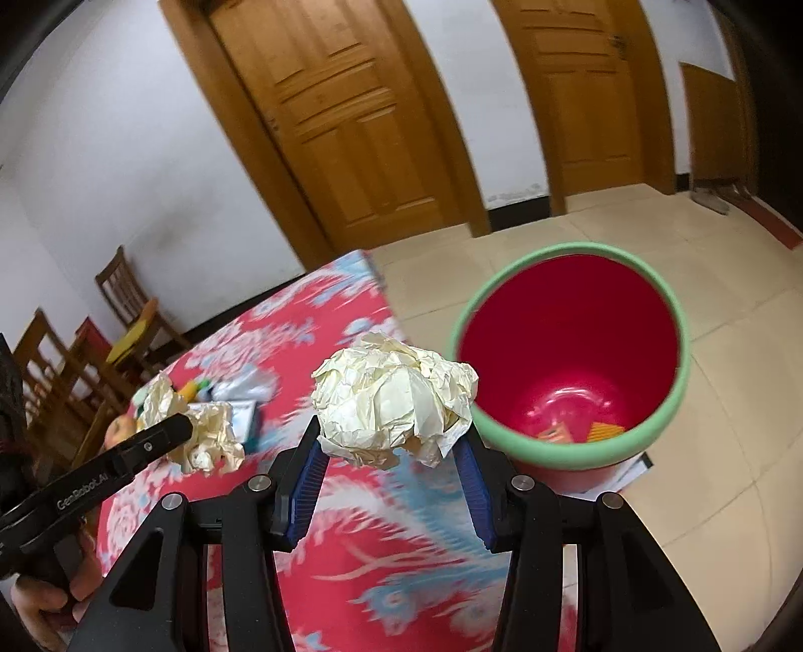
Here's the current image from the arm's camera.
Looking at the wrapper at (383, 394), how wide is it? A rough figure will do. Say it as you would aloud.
six centimetres
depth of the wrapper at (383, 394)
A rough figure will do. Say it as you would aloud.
ten centimetres
